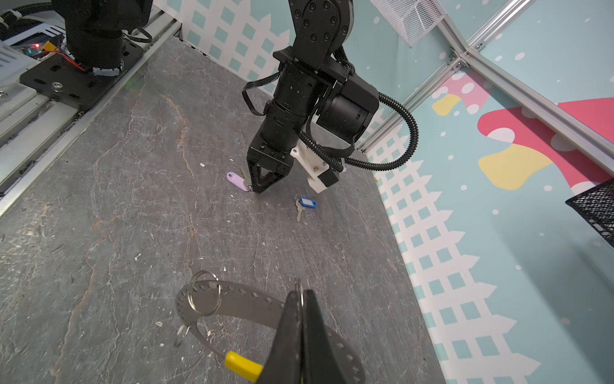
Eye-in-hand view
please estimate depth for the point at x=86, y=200 The point at x=86, y=200 sits about 25.1 cm away.
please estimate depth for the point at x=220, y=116 The point at x=220, y=116 sits about 47.1 cm away.
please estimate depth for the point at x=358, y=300 The point at x=358, y=300 sits about 41.8 cm away.
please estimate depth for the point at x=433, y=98 The point at x=433, y=98 sits about 73.0 cm away.
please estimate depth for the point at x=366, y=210 The point at x=366, y=210 sits about 62.4 cm away.
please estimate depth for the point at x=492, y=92 The point at x=492, y=92 sits about 58.5 cm away.
